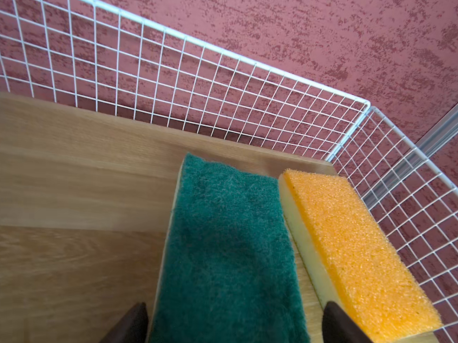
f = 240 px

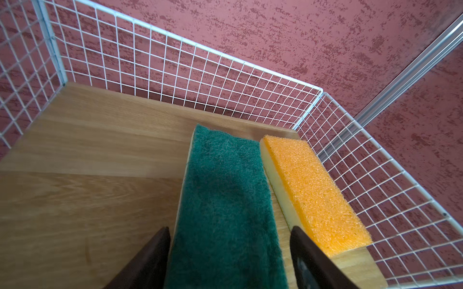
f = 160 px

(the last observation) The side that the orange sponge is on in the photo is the right.
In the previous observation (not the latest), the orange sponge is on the right.
